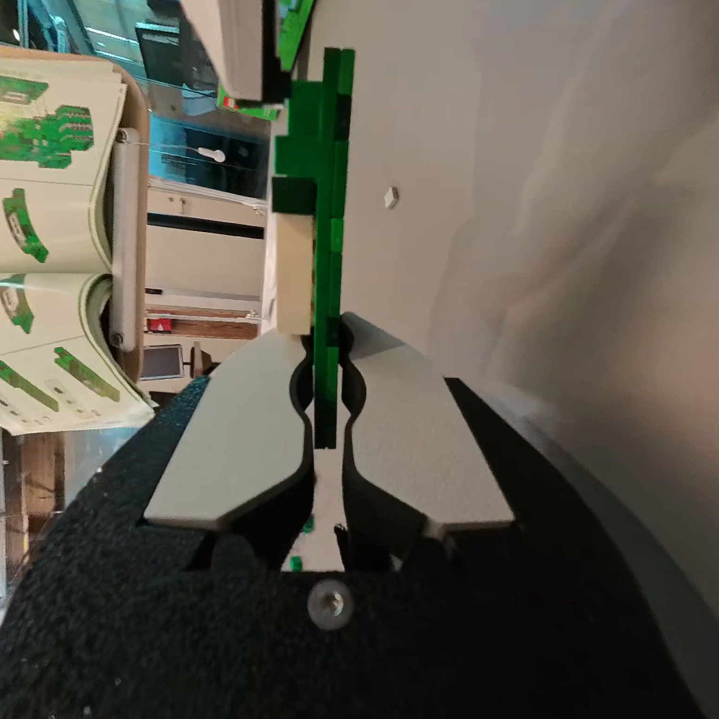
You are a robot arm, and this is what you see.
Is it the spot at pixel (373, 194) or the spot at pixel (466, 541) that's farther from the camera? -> the spot at pixel (373, 194)
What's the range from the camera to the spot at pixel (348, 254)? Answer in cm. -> about 25.2cm
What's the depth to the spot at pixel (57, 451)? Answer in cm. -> about 349.1cm
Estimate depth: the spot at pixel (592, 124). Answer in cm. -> about 10.3cm
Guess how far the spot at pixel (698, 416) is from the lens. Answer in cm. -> about 8.4cm
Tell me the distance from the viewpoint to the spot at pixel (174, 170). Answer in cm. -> about 327.2cm
